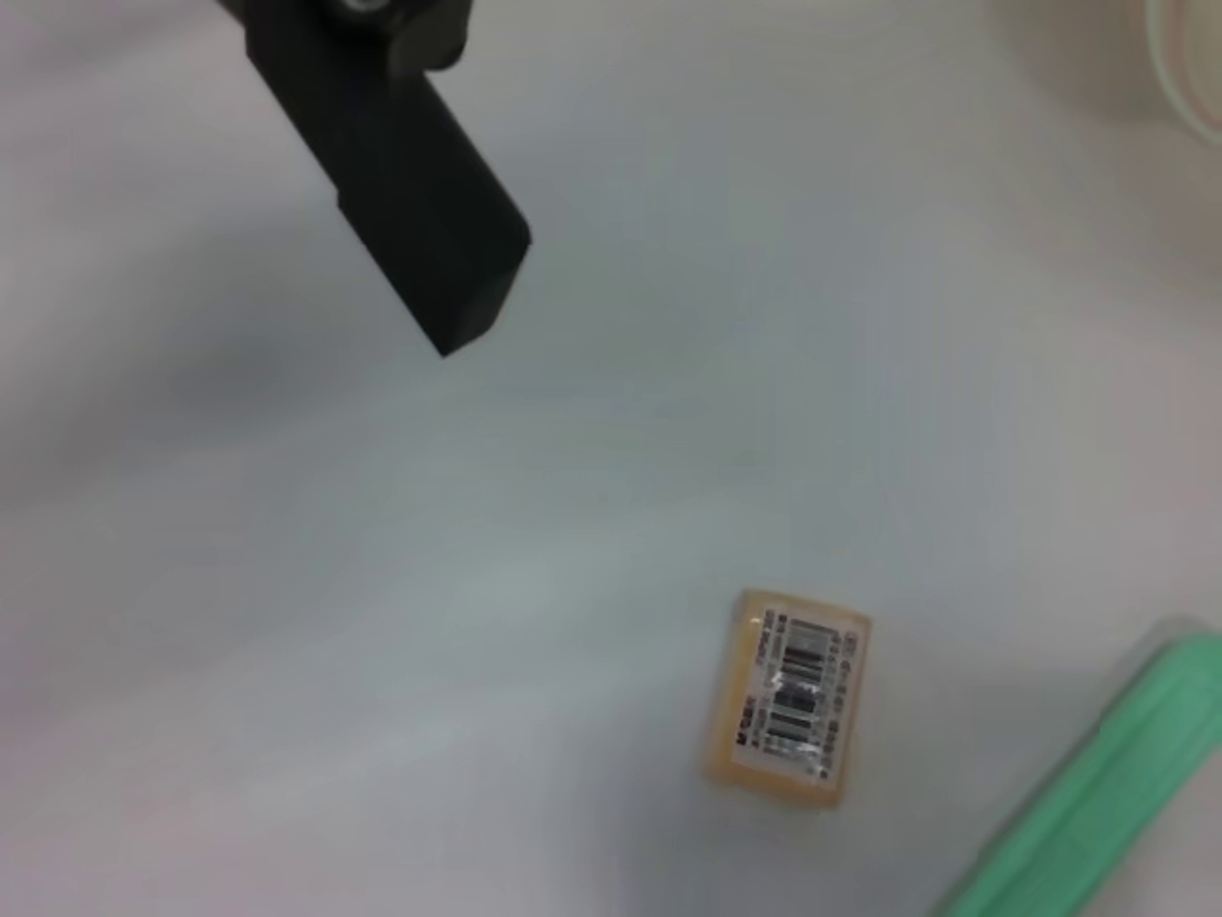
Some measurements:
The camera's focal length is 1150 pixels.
Q: What is the length of the beige eraser at its widest or tallest, whichever is longer in mm?
A: Approximately 32mm.
Q: Measure the width of the beige eraser from the image. In mm, please.
A: Approximately 22mm.
